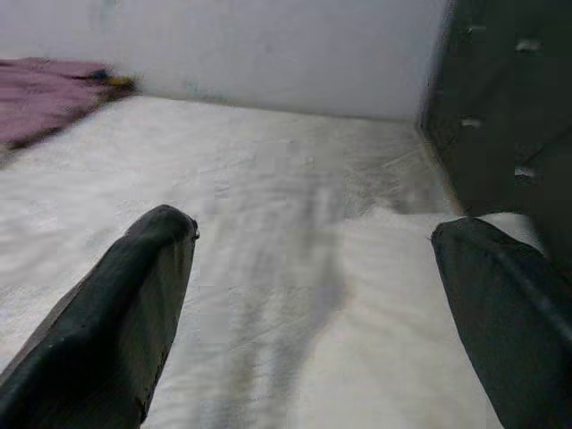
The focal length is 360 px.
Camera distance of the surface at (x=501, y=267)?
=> I'd estimate 7.3 centimeters.
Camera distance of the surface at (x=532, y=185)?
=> I'd estimate 57.4 centimeters.
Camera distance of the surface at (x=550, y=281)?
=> I'd estimate 6.6 centimeters.
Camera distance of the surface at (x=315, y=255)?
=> I'd estimate 68.5 centimeters.
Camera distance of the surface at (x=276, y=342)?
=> I'd estimate 52.5 centimeters.
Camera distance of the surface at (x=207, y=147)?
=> I'd estimate 104.1 centimeters.
